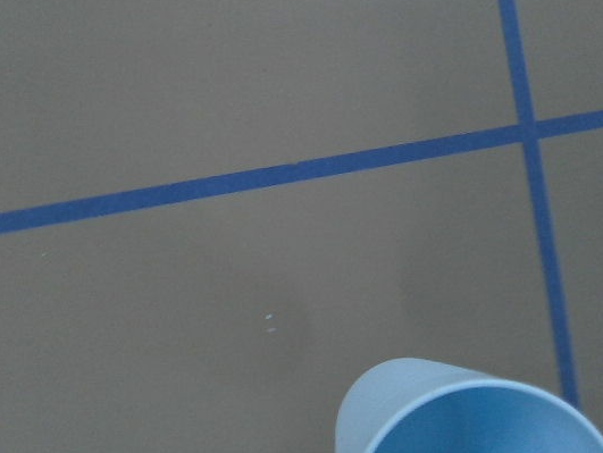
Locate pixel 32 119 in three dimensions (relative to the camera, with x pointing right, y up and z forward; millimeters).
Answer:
(-137, 54, 267)

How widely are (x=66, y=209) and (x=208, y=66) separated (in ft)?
0.342

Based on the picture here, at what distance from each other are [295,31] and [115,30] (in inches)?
3.71

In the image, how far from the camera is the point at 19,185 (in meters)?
0.267

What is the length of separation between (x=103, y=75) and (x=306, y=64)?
106 millimetres

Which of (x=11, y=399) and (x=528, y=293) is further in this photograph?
(x=528, y=293)

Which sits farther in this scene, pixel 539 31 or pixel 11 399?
pixel 539 31

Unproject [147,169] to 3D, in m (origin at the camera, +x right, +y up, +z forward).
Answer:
(-0.081, 0.030, 0.275)

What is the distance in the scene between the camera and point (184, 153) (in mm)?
277

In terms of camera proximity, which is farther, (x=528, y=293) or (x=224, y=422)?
(x=528, y=293)

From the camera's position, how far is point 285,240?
28.5 cm

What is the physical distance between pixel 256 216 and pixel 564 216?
0.588 ft

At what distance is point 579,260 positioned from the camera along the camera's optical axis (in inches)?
12.11

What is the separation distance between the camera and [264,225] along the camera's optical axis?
283 mm

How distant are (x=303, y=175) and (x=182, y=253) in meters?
0.077

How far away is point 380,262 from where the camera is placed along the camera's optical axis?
29.2 cm

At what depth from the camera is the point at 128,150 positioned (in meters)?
0.274

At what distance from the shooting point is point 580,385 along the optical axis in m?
0.309

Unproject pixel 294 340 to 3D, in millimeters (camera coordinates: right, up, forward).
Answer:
(-4, -61, 287)

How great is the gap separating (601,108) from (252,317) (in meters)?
0.236

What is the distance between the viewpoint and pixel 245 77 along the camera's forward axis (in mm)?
281
